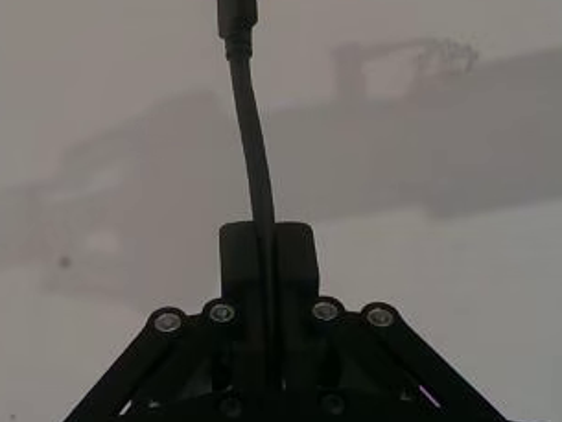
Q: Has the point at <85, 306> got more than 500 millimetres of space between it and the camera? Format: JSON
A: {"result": false}
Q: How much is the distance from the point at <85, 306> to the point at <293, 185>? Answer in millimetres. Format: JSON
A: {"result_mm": 106}
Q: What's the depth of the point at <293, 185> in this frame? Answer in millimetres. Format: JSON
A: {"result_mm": 304}
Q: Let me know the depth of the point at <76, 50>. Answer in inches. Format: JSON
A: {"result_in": 14.8}
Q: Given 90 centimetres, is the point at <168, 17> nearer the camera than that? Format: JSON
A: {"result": true}
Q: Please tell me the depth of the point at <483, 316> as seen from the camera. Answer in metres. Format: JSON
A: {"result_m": 0.260}
